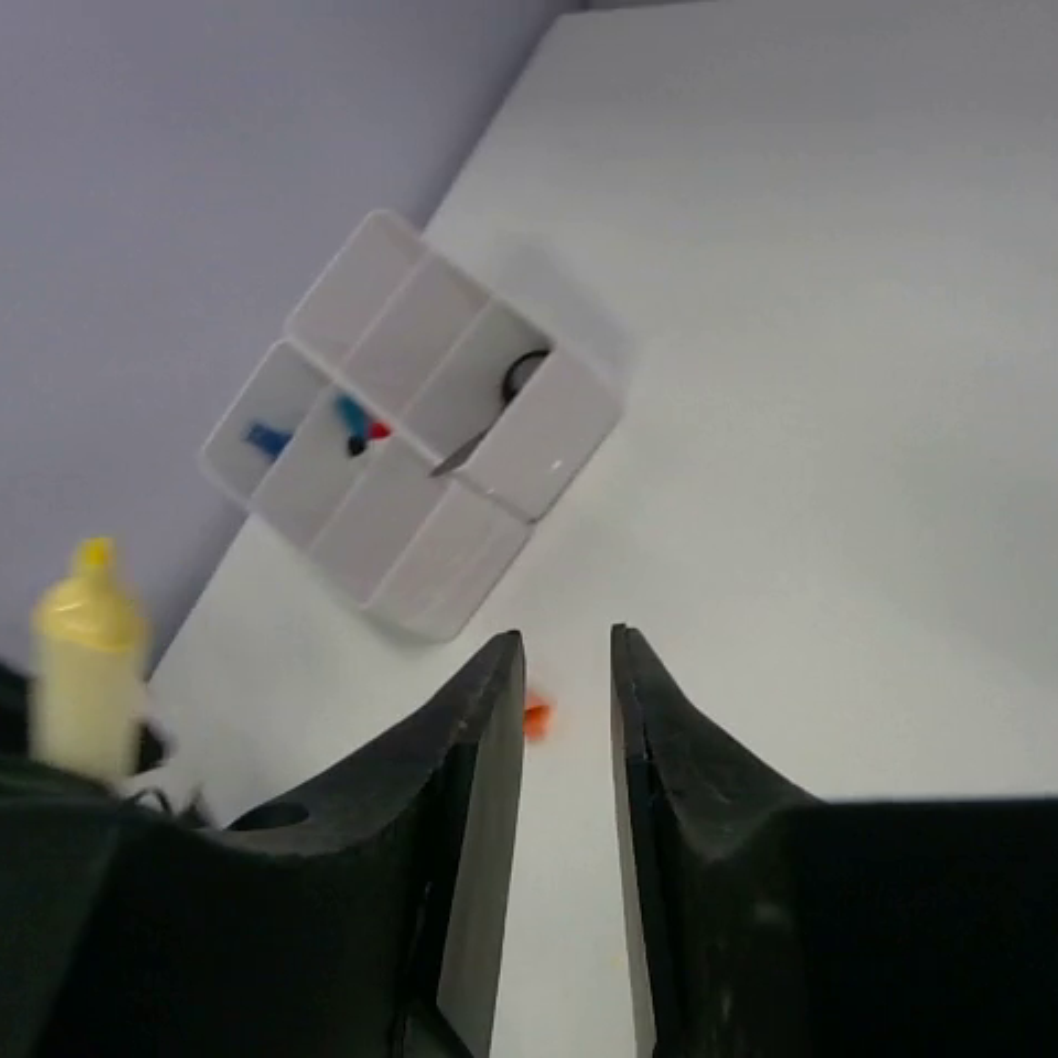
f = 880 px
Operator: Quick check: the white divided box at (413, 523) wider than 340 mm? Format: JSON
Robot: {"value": false}
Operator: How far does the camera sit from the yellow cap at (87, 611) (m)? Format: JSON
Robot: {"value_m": 0.194}
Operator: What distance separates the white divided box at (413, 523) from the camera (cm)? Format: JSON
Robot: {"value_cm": 50.2}
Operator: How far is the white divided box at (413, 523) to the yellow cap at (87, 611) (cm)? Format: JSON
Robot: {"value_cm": 30.9}
